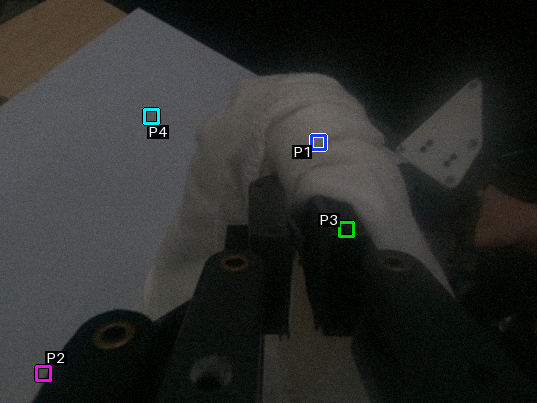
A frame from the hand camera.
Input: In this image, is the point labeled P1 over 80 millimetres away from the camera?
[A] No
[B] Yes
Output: B
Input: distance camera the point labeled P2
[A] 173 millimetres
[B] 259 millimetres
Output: B
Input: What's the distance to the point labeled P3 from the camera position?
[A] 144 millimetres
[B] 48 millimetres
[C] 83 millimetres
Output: C
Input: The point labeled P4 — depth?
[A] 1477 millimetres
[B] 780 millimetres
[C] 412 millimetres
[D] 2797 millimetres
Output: C
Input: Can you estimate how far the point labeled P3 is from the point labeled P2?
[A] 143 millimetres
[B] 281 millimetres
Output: B
